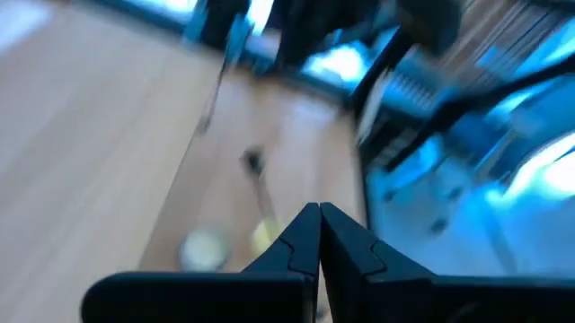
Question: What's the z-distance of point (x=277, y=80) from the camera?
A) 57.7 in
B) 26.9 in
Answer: B)

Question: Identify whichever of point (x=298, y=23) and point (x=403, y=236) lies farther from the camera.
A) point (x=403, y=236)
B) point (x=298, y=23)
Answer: A)

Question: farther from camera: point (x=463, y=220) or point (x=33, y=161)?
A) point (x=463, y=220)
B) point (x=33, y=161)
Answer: A)

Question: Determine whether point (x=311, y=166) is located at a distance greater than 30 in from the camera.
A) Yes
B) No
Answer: B)

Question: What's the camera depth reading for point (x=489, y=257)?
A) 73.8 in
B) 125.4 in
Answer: A)

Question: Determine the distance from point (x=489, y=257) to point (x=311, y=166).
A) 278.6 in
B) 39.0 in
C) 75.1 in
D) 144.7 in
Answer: C)

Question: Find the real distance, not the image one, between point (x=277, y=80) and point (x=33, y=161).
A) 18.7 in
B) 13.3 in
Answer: A)

